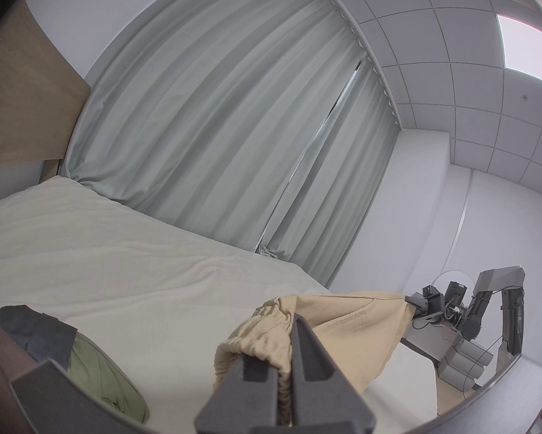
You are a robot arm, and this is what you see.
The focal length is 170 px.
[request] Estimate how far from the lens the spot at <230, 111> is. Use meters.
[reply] 0.965 m
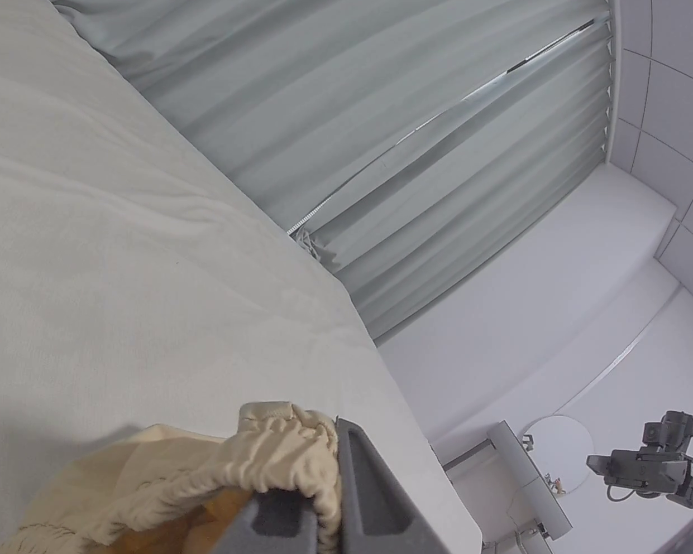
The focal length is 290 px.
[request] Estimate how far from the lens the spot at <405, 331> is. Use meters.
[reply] 2.312 m
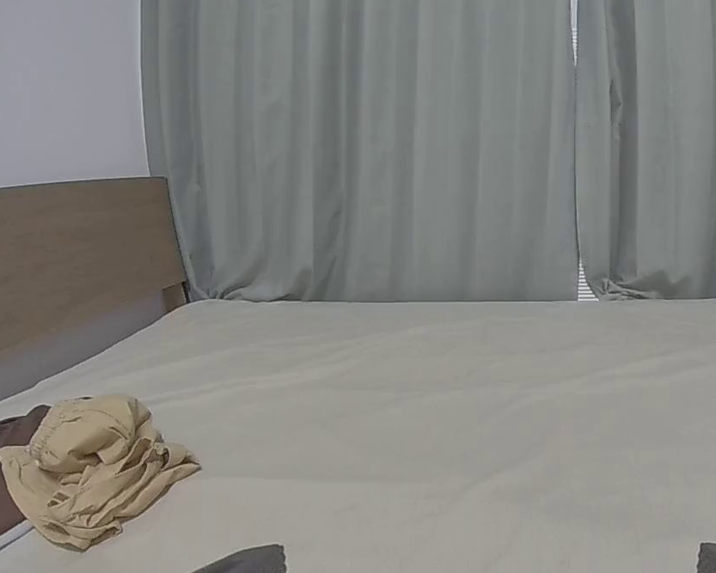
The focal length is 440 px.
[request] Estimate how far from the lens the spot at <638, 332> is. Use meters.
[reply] 0.961 m
